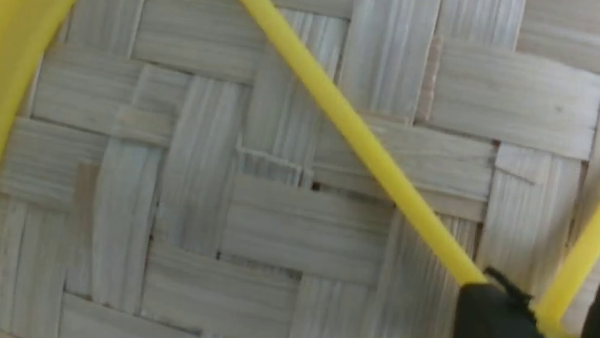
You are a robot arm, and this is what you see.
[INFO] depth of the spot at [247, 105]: 13.9 centimeters.
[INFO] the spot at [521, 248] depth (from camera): 13.5 centimeters.
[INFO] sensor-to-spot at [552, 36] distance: 13.8 centimeters.
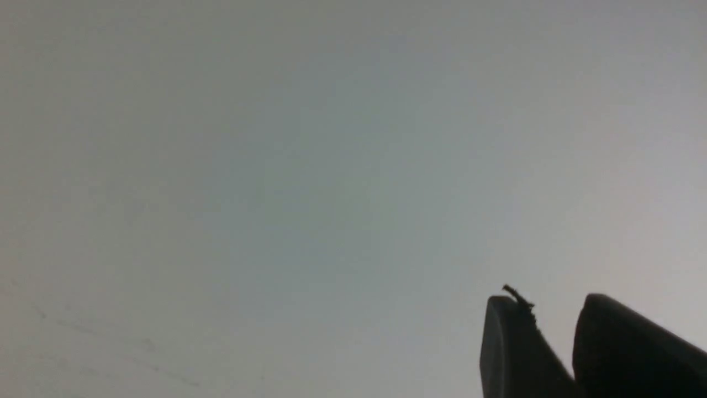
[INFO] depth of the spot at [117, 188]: 52.5 centimeters.
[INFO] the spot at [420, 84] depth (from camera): 49.4 centimeters.
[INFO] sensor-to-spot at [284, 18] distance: 48.4 centimeters.
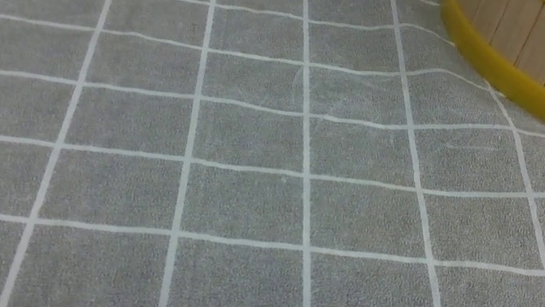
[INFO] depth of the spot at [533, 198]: 30.0 centimeters.
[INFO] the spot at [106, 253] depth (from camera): 25.0 centimeters.
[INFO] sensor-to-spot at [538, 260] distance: 27.7 centimeters.
